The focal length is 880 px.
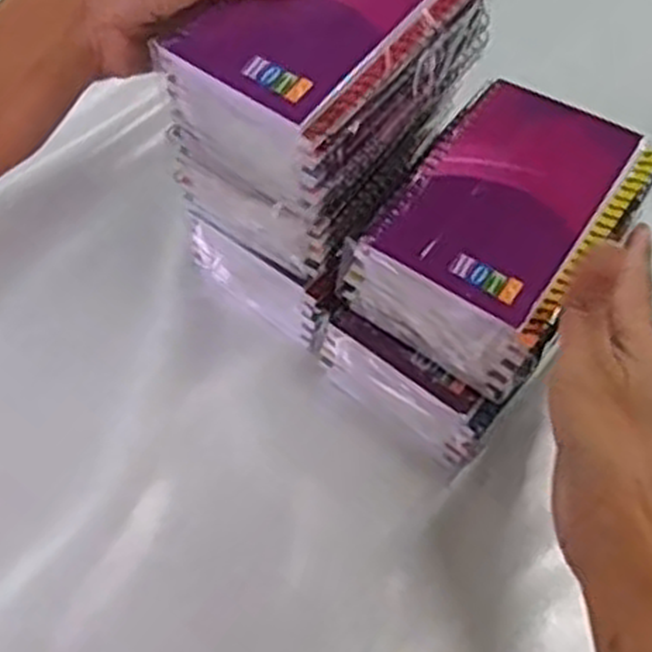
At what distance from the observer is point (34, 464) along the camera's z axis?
0.450 m

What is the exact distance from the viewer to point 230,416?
1.568ft

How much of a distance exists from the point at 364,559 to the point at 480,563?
0.186 ft

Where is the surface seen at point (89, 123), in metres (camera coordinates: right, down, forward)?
(-0.154, -0.132, 0.556)

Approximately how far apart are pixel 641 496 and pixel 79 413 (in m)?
0.277

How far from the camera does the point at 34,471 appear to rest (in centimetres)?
44.9

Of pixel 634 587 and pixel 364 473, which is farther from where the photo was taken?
pixel 364 473

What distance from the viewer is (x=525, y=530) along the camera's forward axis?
44.8 centimetres

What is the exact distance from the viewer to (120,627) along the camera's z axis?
1.412ft

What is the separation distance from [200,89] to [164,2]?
0.042 metres

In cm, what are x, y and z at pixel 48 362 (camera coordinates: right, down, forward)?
(-15.2, 2.0, 47.3)

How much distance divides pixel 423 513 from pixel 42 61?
0.287 meters

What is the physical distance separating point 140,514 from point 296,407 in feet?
0.329

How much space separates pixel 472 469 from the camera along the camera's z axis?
1.522 ft

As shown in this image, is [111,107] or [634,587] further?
[111,107]

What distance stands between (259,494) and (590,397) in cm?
19.2

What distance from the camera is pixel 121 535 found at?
448 millimetres

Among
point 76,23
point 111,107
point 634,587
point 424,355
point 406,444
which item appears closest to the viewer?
point 634,587

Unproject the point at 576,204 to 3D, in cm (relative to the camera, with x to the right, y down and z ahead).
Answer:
(11.2, -5.5, 40.9)

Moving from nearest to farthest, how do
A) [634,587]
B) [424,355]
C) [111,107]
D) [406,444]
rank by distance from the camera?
1. [634,587]
2. [424,355]
3. [406,444]
4. [111,107]

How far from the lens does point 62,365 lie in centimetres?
47.3

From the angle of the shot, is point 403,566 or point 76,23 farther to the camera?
point 403,566

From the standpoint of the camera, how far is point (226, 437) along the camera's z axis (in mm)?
474
